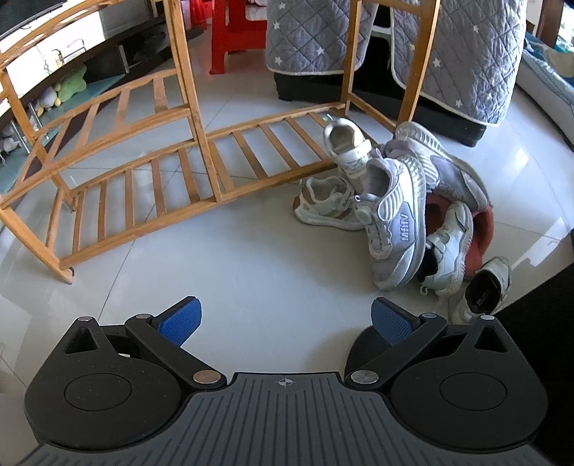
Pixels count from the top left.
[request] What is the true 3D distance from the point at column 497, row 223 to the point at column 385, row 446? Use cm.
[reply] 64.5 cm.
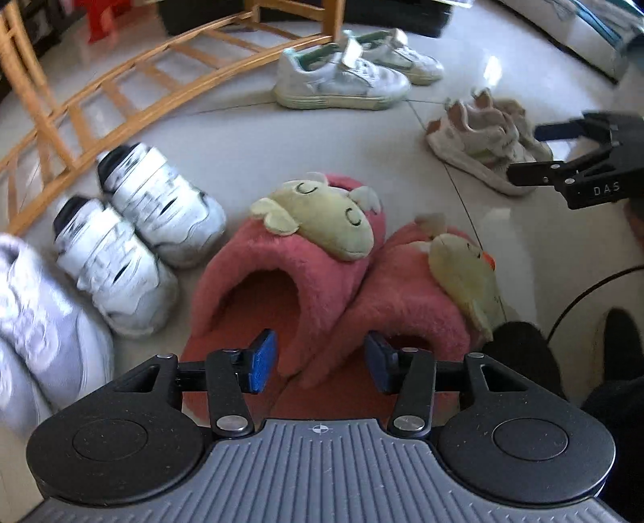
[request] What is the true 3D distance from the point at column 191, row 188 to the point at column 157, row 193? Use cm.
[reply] 3.4 cm.
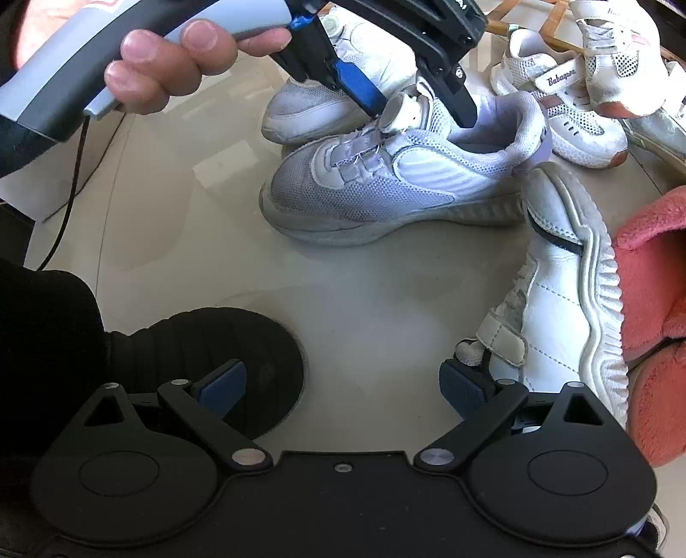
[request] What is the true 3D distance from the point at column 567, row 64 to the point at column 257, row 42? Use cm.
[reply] 23.0 cm.
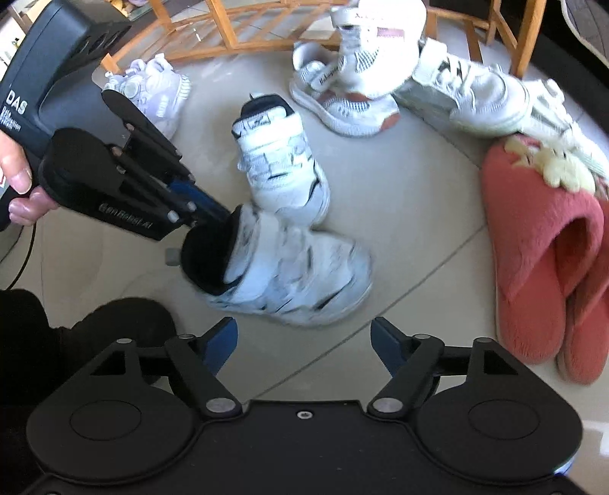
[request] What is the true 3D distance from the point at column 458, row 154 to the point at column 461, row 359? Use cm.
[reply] 27.2 cm.
